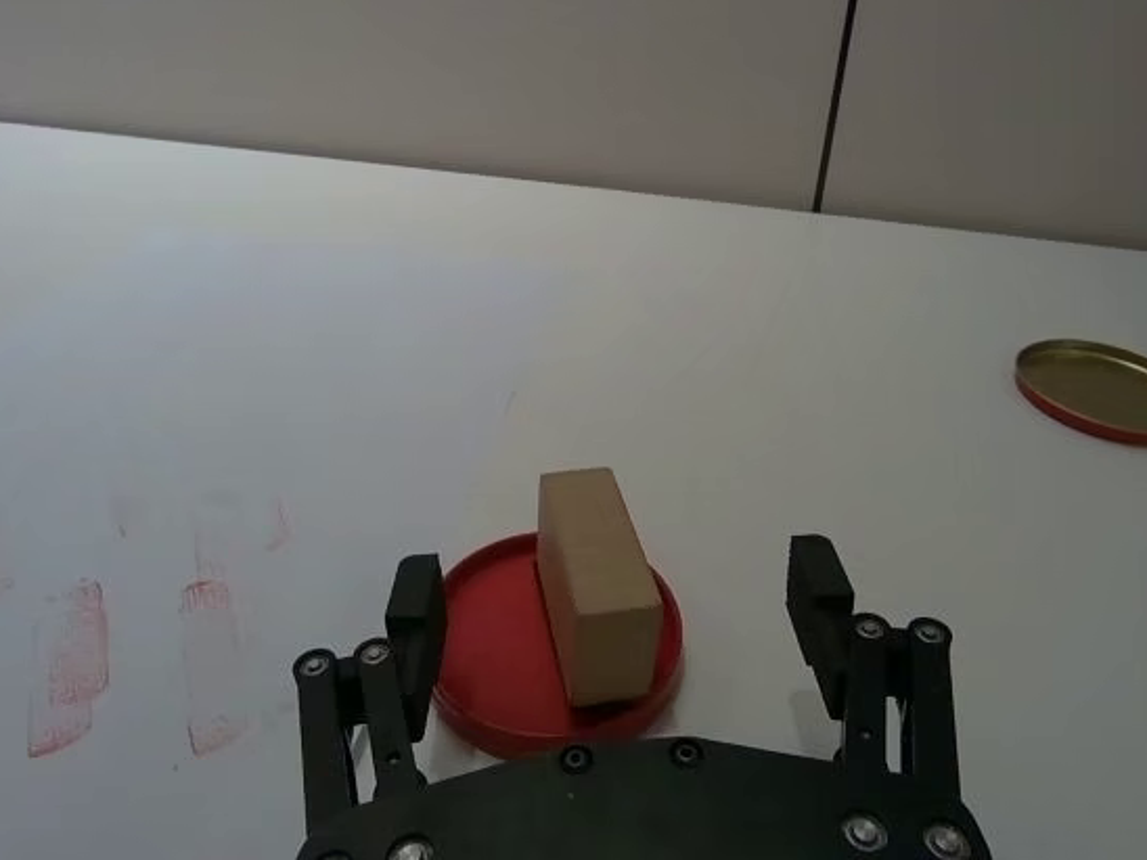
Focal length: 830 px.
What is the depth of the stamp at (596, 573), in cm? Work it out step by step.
Physical size ≈ 5.3 cm
Endpoints: (576, 469), (622, 701)
Size in the image = √((622 - 576)² + (701 - 469)²) = 237 px
Distance = focal length × physical size / size in the image = 830 × 5.3 / 237 = 18.6 cm
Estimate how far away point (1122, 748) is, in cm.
18.9
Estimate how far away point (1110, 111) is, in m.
0.415
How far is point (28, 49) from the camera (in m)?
0.529
